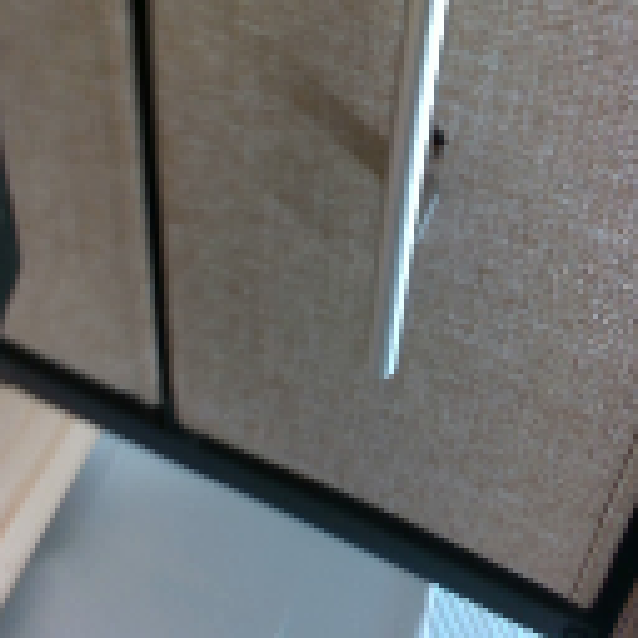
Q1. Given the point at x=471, y=211 and the point at x=12, y=381, return the one closer to the camera.
A1. Going with the point at x=471, y=211.

Q2. Between the point at x=580, y=157 and the point at x=321, y=376, which is nearer the lens?
A2. The point at x=580, y=157 is closer to the camera.

Q3. Check if the point at x=381, y=431 is closer to camera than the point at x=446, y=166. Answer yes or no.
A3. no

Q4. Could you tell me how far apart the point at x=580, y=157 and the point at x=381, y=431 really are?
A4. approx 114 millimeters

Q5. How far does the point at x=211, y=147 lie from the point of view of this shot?
A5. It's about 230 millimeters away.

Q6. I'd like to know the distance between the point at x=446, y=166 and the point at x=321, y=376.
A6. I get 88 millimeters.

